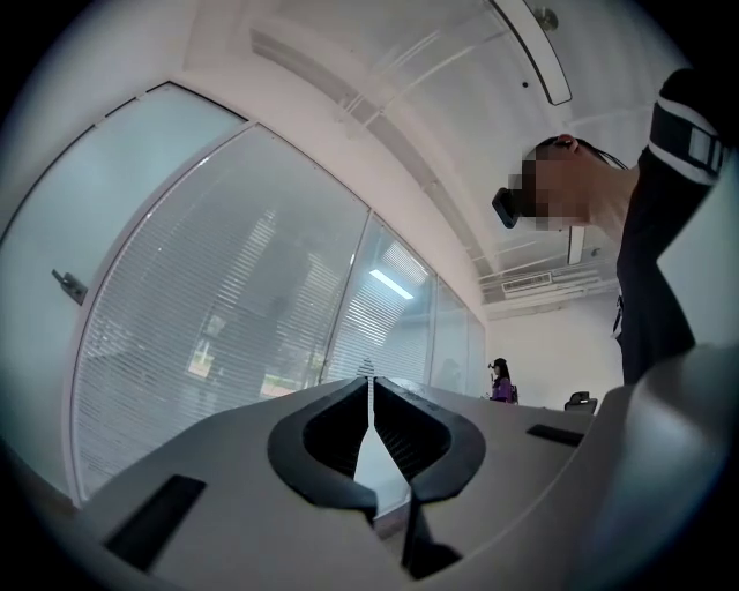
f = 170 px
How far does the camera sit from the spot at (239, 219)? 66.2 centimeters.
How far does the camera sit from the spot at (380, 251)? 126.3 centimeters.
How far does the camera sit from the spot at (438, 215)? 225.1 centimeters.
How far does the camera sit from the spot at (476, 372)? 223.6 centimeters.
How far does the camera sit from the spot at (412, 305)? 140.0 centimeters.
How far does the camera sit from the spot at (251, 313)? 64.8 centimeters.
